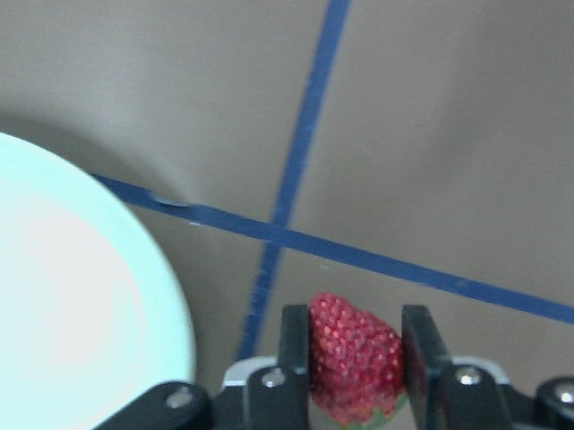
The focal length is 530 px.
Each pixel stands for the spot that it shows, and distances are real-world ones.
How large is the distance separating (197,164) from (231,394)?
15.5 cm

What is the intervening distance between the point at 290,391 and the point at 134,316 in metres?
0.174

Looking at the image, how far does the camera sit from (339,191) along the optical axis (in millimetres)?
255

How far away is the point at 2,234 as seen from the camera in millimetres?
246

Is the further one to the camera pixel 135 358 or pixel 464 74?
pixel 135 358

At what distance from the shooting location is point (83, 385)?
272 mm

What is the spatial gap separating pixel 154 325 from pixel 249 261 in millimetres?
57

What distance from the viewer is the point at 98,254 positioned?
0.255 m

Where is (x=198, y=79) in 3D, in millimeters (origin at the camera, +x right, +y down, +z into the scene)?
(-40, -61, 239)

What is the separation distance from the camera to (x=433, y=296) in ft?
0.893

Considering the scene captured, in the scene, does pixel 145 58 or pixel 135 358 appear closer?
pixel 145 58

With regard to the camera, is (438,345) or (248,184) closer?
(438,345)

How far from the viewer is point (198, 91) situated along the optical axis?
0.240 meters

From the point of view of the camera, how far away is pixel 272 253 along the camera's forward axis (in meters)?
0.262

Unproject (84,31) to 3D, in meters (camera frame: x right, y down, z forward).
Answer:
(-0.087, -0.079, 0.232)

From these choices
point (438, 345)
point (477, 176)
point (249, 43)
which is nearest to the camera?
point (438, 345)

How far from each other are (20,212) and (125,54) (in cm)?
8.5

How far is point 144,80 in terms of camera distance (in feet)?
0.781

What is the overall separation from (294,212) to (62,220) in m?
0.107

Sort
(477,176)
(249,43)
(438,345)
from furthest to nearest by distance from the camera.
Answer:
(477,176), (249,43), (438,345)

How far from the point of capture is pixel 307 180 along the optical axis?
0.831 feet

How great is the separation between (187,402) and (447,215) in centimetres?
18.8

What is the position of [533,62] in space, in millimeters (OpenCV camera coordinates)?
(117, -73, 242)
